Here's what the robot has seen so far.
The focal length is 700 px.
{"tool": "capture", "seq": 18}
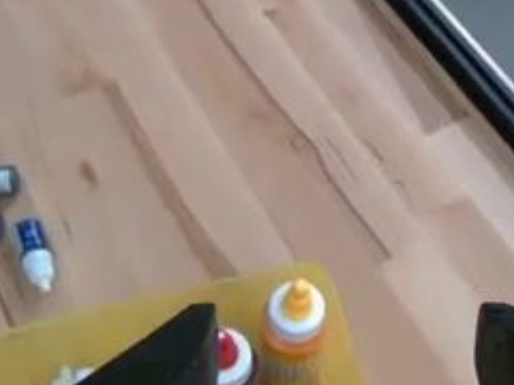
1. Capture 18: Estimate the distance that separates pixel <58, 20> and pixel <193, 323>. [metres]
0.505 metres
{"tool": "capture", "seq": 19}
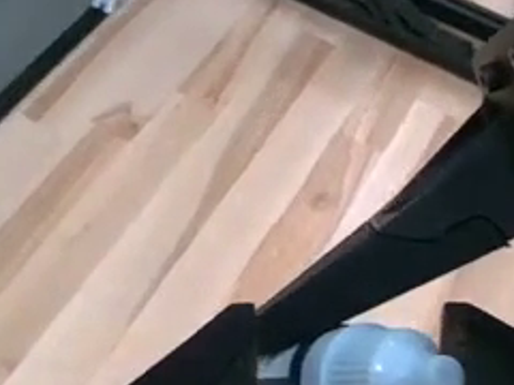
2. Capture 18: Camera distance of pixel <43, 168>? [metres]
0.486 metres
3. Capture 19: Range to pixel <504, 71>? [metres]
0.117 metres
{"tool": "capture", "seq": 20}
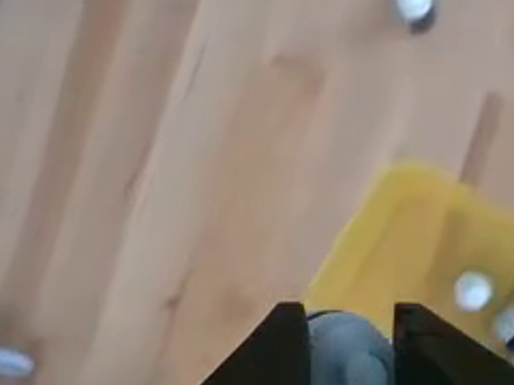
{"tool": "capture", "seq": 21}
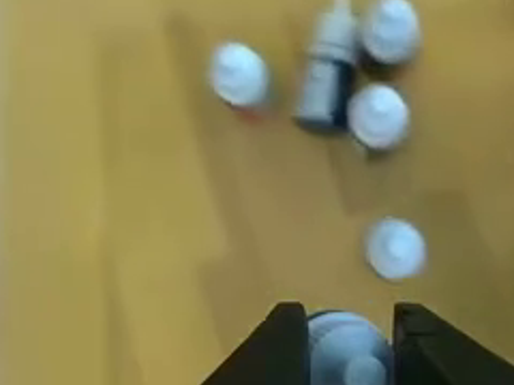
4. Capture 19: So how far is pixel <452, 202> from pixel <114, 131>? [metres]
0.486 metres
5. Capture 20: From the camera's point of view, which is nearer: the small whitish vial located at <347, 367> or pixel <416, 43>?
The small whitish vial located at <347, 367>
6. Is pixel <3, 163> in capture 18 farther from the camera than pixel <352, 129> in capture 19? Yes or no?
No
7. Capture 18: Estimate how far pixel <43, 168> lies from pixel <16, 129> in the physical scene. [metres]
0.040 metres
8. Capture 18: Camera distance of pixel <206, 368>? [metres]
0.093 metres
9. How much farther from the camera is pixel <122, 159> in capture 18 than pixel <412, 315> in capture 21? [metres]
0.391 metres
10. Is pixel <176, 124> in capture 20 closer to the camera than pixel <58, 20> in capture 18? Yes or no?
Yes
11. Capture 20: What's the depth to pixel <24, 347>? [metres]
0.439 metres
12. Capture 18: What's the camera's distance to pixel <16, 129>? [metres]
0.503 metres
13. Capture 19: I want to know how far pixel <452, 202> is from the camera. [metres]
0.108 metres
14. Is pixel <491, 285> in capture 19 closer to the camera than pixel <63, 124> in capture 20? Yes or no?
No
